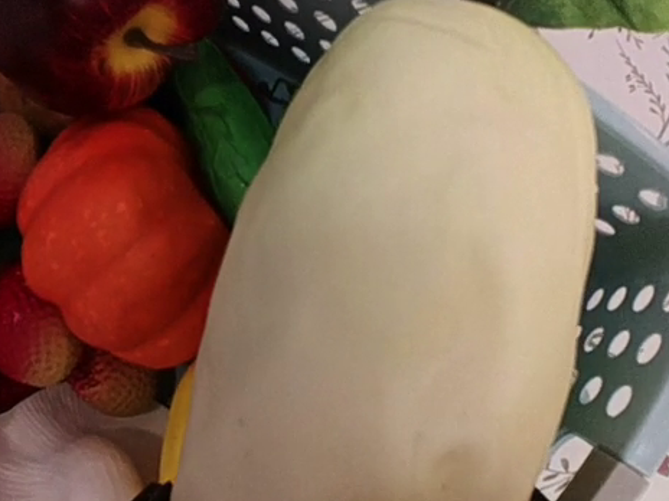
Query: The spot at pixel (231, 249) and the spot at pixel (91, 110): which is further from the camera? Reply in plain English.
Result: The spot at pixel (91, 110) is the more distant one.
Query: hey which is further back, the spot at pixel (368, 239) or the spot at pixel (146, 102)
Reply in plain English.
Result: My answer is the spot at pixel (146, 102).
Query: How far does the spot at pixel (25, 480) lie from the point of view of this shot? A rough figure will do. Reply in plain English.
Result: It's roughly 5in from the lens.
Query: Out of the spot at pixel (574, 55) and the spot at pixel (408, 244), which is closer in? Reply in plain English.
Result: Closer: the spot at pixel (408, 244)
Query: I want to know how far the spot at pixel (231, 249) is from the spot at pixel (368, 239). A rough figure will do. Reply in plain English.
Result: approx 1in
